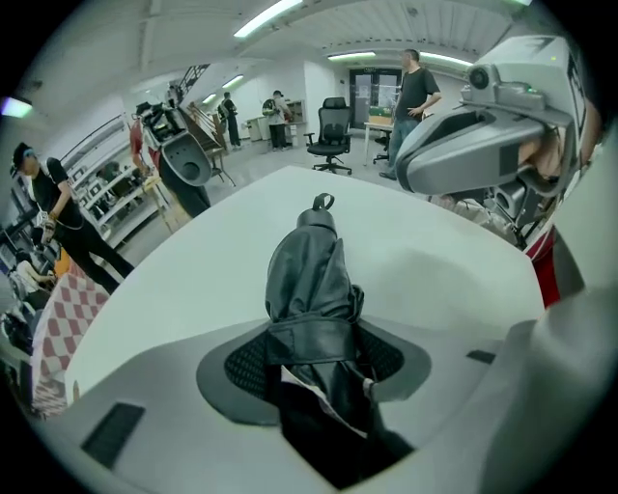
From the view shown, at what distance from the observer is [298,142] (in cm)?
353.1

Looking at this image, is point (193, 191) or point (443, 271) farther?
point (193, 191)

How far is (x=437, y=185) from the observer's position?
0.06 meters

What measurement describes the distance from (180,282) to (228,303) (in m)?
0.09

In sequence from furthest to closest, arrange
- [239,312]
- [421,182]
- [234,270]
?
[234,270]
[239,312]
[421,182]

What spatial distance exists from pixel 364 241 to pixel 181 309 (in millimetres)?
227

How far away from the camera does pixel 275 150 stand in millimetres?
3599

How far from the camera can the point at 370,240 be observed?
0.17 metres

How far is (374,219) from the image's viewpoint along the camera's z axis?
0.623ft

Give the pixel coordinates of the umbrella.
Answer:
[309,276]

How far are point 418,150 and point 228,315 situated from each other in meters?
0.20

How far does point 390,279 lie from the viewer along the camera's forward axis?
5.14 inches

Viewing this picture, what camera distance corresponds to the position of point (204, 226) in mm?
214

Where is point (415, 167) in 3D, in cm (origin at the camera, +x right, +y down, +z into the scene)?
(5.5, -4.1, 6.1)

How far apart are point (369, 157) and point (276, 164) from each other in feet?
6.28

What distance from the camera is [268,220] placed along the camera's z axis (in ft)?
0.69

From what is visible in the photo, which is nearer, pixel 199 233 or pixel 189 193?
pixel 199 233

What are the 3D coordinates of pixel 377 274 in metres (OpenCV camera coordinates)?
(0.066, 0.029, 0.136)
